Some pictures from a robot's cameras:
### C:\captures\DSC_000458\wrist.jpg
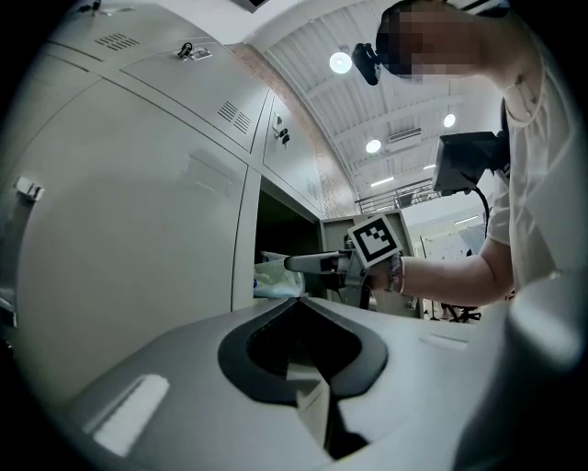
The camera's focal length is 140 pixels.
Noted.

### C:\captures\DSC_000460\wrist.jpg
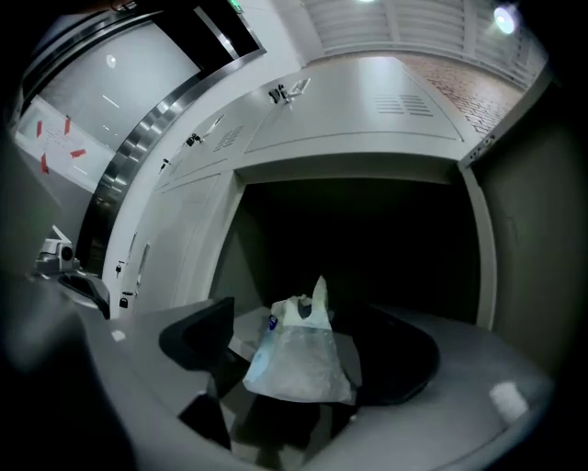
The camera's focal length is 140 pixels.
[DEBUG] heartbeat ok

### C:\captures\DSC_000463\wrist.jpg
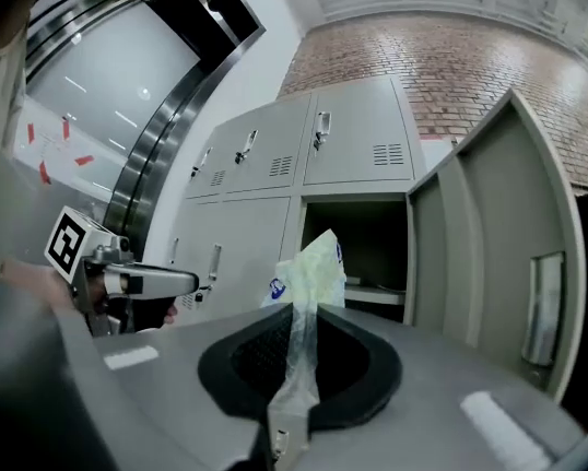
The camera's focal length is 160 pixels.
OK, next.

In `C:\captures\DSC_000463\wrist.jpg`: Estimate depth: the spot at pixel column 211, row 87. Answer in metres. 0.711 metres.
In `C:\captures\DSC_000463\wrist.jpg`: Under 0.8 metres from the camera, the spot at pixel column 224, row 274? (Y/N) Y.
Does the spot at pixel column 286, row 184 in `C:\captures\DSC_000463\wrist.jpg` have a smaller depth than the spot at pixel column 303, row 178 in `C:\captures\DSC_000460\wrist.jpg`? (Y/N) N.
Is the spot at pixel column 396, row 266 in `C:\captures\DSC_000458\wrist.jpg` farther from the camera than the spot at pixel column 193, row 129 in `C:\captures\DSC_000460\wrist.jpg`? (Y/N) N.
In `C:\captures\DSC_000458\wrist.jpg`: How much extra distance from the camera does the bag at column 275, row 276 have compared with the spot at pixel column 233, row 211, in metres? 0.117 metres.
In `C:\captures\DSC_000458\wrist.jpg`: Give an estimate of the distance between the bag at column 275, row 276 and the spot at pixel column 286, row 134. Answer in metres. 0.332 metres.
